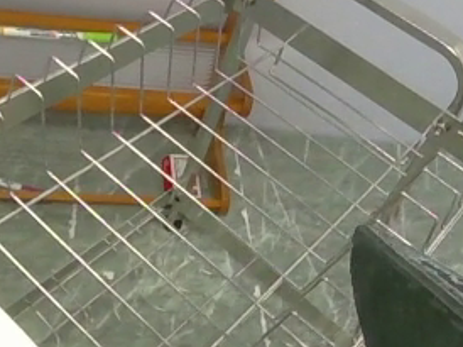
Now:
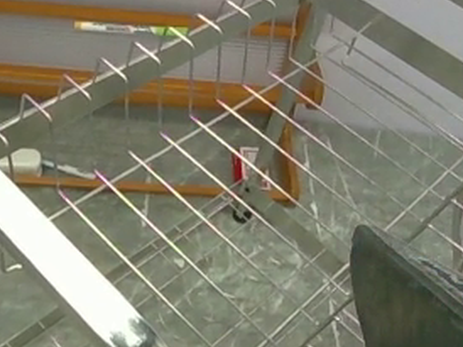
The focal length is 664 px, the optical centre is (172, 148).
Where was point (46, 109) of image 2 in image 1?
out of view
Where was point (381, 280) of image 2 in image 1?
on the gripper
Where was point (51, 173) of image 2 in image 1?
out of view
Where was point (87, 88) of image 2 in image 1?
out of view
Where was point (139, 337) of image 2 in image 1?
out of view
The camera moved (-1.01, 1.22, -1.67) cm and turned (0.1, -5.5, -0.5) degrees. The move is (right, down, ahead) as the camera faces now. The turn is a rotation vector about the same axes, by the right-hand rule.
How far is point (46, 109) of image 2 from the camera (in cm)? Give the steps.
Match in image 1: out of view, so can't triangulate
Depth: about 41.5 cm
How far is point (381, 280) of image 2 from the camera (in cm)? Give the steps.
Match in image 1: it moves with the camera, so can't triangulate
Depth: about 12.9 cm
